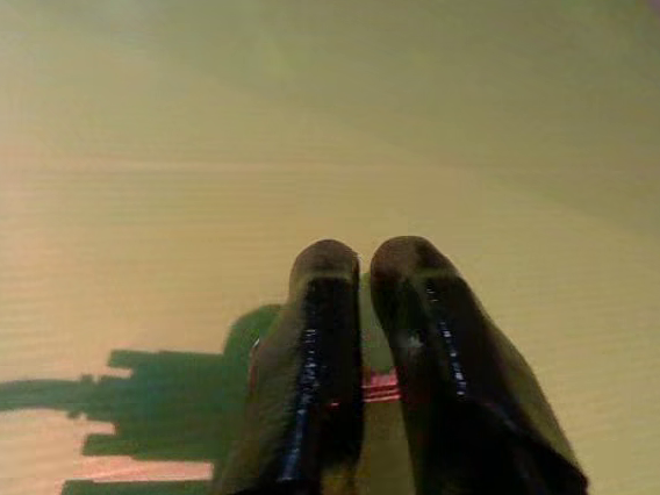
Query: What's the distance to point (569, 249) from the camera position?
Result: About 0.160m.
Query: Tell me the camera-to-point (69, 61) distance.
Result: About 0.151m.
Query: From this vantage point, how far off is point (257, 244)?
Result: About 0.131m.
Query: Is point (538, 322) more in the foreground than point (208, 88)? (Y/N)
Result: Y.
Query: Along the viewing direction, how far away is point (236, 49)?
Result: About 0.175m.
